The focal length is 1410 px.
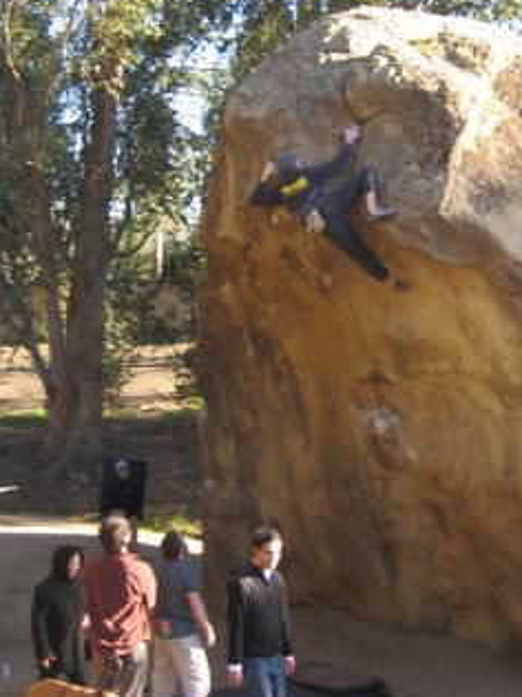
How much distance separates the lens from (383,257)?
10.2 meters

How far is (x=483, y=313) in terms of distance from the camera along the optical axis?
32.6 feet

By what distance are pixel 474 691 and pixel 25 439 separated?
46.9 feet

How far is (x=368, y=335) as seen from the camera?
10.7m

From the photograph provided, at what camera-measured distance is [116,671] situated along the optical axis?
8418 mm

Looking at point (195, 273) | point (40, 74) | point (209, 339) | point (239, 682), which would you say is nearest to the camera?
point (239, 682)

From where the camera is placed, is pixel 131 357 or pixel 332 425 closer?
pixel 332 425

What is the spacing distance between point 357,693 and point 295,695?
51 cm

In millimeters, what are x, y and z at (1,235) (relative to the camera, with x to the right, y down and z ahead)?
(-3888, -1695, 21492)

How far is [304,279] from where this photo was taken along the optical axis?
35.7ft

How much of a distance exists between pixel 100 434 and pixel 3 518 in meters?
3.99

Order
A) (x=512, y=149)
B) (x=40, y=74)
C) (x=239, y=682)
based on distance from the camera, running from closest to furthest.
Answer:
(x=239, y=682)
(x=512, y=149)
(x=40, y=74)

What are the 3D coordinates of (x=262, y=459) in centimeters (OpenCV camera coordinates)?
(1, 98, 1259)

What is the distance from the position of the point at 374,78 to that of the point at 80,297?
469 inches

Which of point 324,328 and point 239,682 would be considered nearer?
point 239,682

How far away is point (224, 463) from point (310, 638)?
184cm

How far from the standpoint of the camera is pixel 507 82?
1039 cm

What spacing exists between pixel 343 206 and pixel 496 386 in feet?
5.54

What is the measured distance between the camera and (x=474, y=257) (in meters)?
9.77

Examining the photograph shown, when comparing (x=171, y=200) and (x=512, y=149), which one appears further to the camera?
(x=171, y=200)

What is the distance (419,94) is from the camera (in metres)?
10.1

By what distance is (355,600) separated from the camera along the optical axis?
40.0 ft

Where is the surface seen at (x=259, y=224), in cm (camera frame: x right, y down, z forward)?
(-1, -95, 1083)
